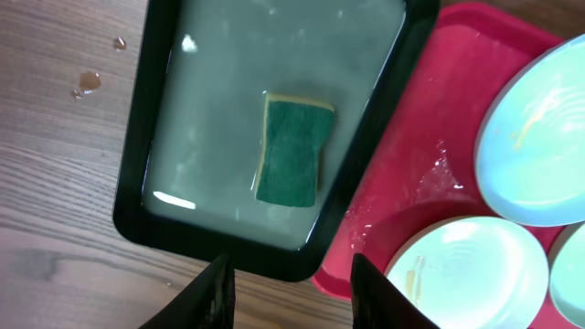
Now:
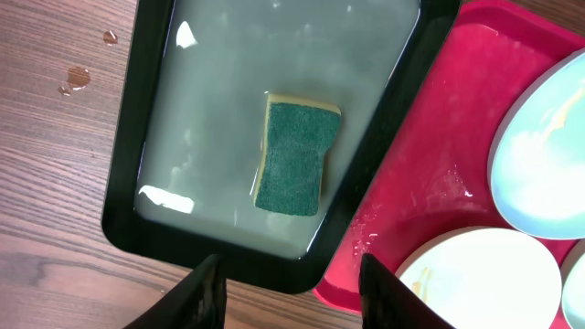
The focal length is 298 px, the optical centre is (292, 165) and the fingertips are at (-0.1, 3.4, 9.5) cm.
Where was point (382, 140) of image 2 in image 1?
[373, 134]
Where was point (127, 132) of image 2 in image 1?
[136, 131]
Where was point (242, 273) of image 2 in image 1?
[245, 264]
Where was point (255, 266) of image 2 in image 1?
[257, 257]
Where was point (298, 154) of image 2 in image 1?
[294, 149]
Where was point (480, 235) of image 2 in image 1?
[468, 224]
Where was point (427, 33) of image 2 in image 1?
[411, 34]
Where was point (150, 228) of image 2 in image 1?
[157, 223]
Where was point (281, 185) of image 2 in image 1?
[280, 178]
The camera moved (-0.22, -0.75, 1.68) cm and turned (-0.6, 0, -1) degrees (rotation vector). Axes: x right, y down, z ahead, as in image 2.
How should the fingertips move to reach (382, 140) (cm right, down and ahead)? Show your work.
In image 1: (373, 134)
Lens distortion: small
With the camera's turn undone = (373, 134) rotated by (0.6, 0, 1) degrees = (374, 132)
Disparity in x = 374 - 382 = -8 px, too small to triangulate
Depth ≈ 22.4 cm
Right of the camera = (x - centre x) · depth / focal length = (382 - 292) · 22.4 / 298 = 6.8 cm
Down from the camera = (y - centre y) · depth / focal length = (140 - 165) · 22.4 / 298 = -1.9 cm
From the fingertips = (right, down, depth) - fingertips = (6.8, -1.9, 22.4) - (-0.1, 3.4, 9.5) = (6.9, -5.3, 12.9) cm
Between the fingers? no
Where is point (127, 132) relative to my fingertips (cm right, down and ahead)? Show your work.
In image 1: (136, 131)
Lens distortion: small
With the camera's turn undone = (136, 131) rotated by (0.6, 0, 1) degrees = (136, 125)
Disparity in x = 136 - 127 = 9 px, too small to triangulate
Depth ≈ 21.5 cm
Right of the camera ≈ -12.1 cm
Down from the camera ≈ -2.4 cm
From the fingertips = (right, down, depth) - fingertips = (-12.1, -2.4, 21.5) - (-0.1, 3.4, 9.5) = (-12.0, -5.8, 12.0) cm
Between the fingers? no
